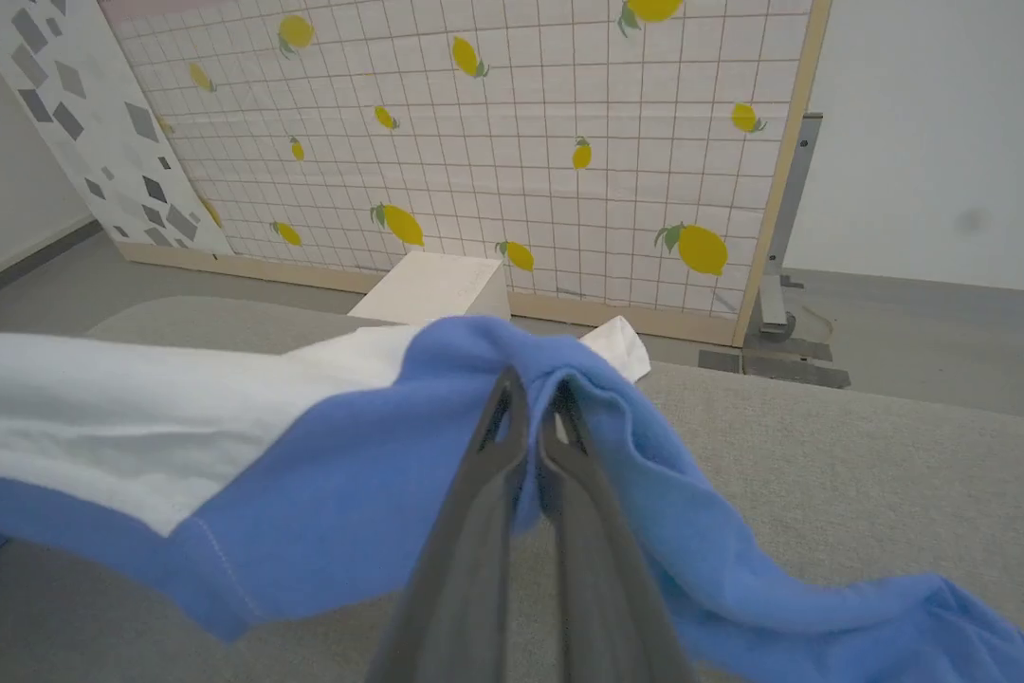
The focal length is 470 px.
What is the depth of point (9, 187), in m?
1.413
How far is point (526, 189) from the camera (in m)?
0.813
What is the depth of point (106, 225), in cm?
135.9
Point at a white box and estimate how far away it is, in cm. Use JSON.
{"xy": [437, 286], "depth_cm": 89.5}
